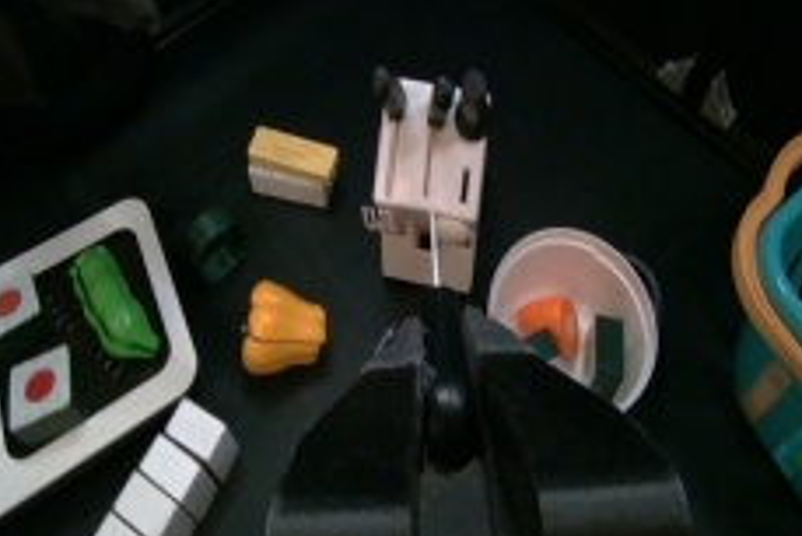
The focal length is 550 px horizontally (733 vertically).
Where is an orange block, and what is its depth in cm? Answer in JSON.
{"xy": [292, 166], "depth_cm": 45.6}
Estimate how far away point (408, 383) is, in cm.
10.4
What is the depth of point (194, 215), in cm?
48.2
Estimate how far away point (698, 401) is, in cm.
40.2
